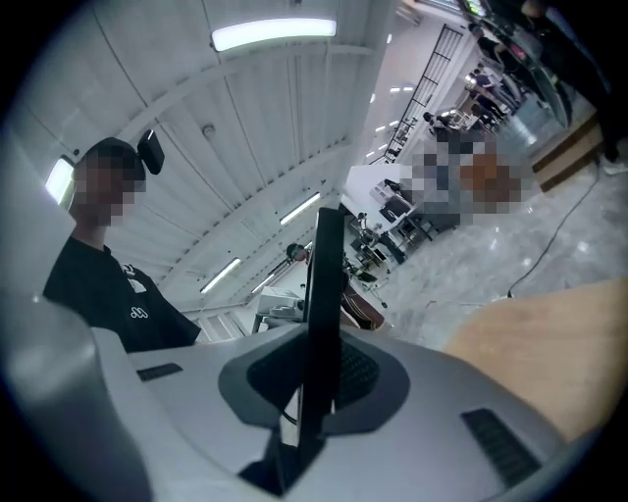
the spot at (228, 127)/the spot at (402, 272) farther from lens = The spot at (402, 272).
the spot at (270, 198) z distance from camera = 2.62 m.
camera depth of the spot at (187, 192) = 1.48 m.
nearest pick (the spot at (199, 270), the spot at (306, 131)) = The spot at (306, 131).
the spot at (307, 155) z-depth = 2.58 m.
direct distance the spot at (270, 198)–the spot at (307, 155) = 1.12 m.
